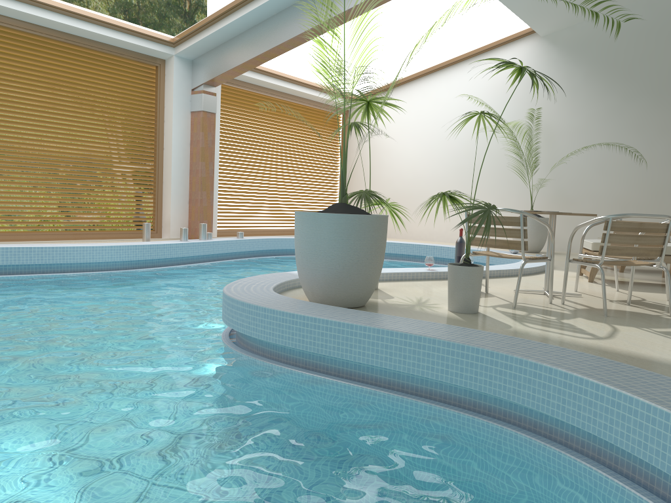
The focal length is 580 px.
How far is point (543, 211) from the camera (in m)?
5.021
